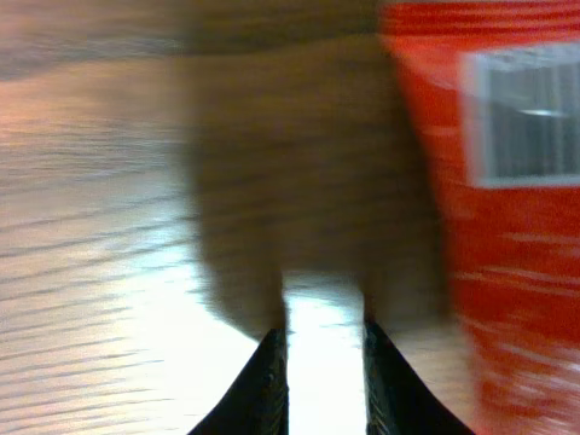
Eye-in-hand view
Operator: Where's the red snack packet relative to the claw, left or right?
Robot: right
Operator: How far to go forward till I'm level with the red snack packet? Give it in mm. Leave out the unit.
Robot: 6
